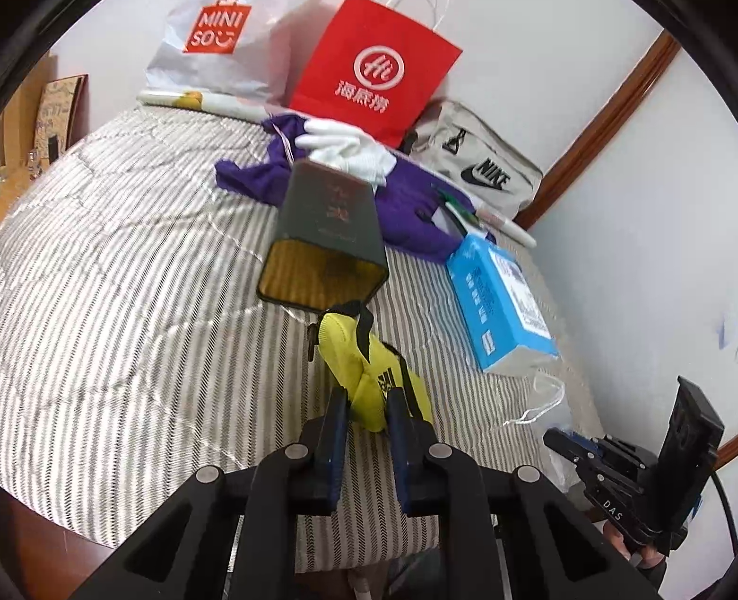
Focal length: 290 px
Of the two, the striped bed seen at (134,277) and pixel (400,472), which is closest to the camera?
pixel (400,472)
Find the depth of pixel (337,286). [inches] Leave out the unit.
7.8
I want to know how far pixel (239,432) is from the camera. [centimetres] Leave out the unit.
14.0
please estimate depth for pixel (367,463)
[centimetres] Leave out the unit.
16.5
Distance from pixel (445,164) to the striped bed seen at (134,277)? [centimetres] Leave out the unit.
54.8
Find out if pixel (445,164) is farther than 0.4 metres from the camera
yes
